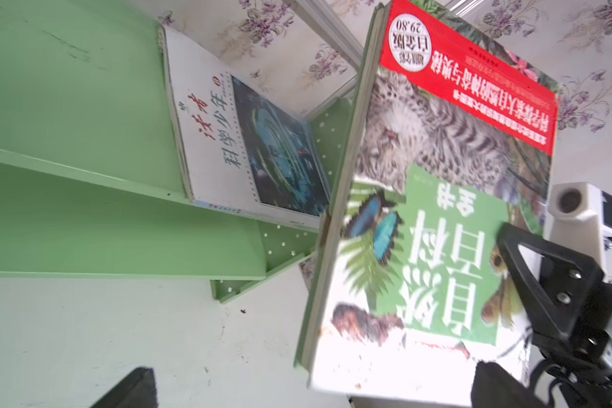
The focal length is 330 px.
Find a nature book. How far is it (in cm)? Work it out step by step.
Location: (416, 309)
Endpoints: (405, 399), (475, 28)
Size in the image = √((475 − 405)² + (399 − 28)²) = 378 px
True size ≈ 26.3 cm
Depth = focal length × true size / size in the image = 330 × 26.3 / 378 = 23.0 cm
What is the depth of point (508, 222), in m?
0.260
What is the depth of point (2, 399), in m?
0.321
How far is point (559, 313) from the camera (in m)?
0.243
